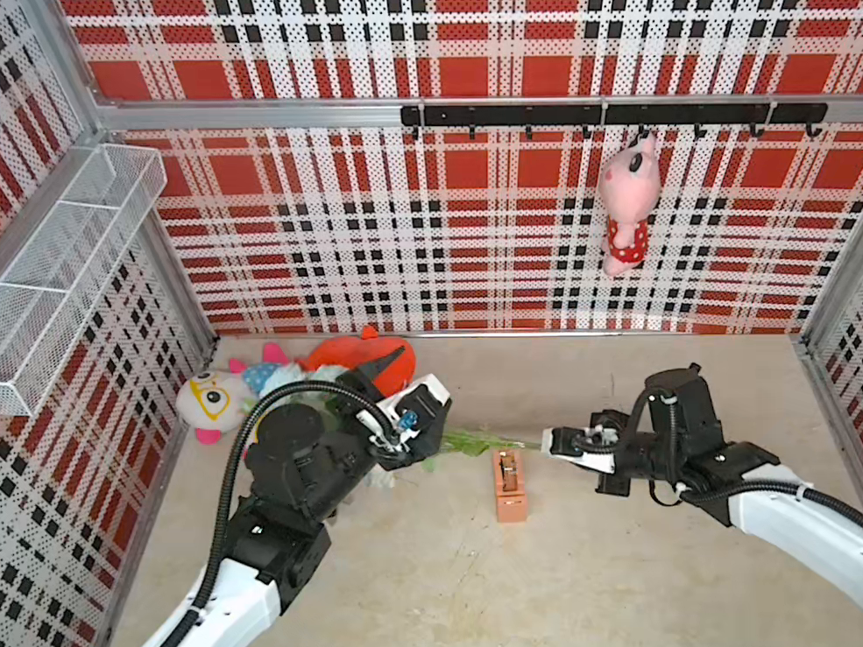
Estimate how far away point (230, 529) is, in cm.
58.1
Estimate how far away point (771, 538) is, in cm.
58.9
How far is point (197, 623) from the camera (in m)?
0.488
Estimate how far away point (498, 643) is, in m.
0.872
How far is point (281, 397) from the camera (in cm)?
57.6
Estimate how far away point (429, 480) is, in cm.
103.7
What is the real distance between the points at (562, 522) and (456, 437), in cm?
28.5
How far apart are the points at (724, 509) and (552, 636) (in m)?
0.366
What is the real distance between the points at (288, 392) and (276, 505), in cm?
10.3
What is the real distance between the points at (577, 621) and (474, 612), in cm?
14.4
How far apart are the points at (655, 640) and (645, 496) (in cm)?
23.1
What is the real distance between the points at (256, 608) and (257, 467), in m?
0.113
